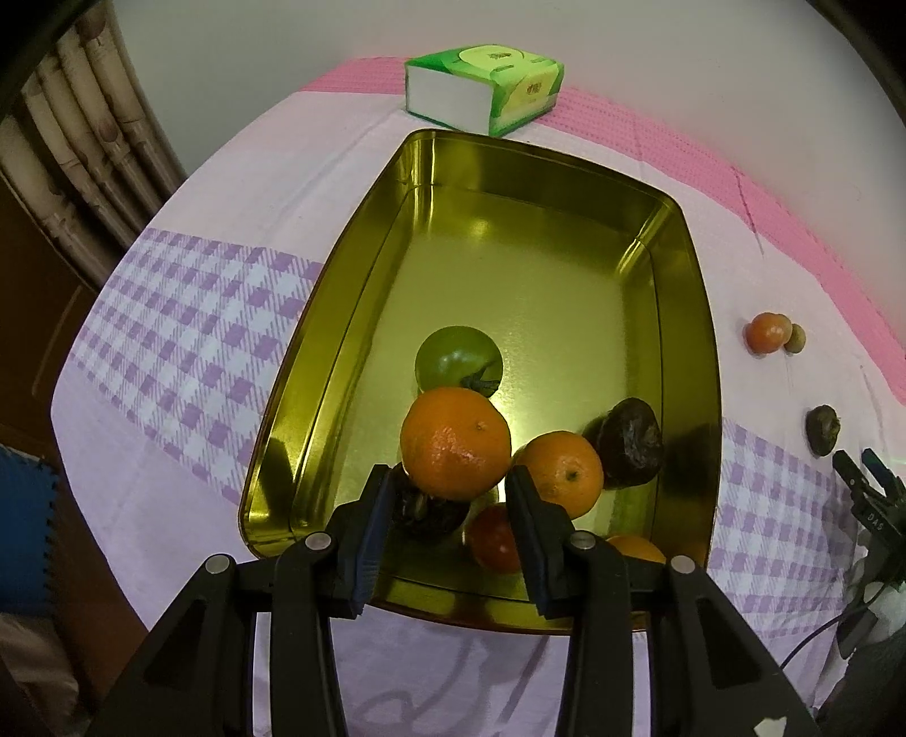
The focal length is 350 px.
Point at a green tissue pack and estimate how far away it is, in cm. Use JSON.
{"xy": [484, 88], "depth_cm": 19.9}
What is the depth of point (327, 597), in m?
0.063
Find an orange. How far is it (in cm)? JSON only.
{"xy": [456, 443], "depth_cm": 11.0}
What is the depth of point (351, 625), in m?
0.127
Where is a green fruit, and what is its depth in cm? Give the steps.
Location: (456, 358)
Opposite edges: (416, 357), (502, 364)
Span in the image = √((502 − 416)² + (364 − 357)²) = 86 px
Actual span ≈ 3.6 cm
Distance from the camera = focal length × actual span / span in the image = 350 × 3.6 / 86 = 14.7 cm
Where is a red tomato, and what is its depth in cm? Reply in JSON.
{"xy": [493, 539], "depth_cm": 12.1}
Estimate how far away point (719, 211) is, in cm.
24.7
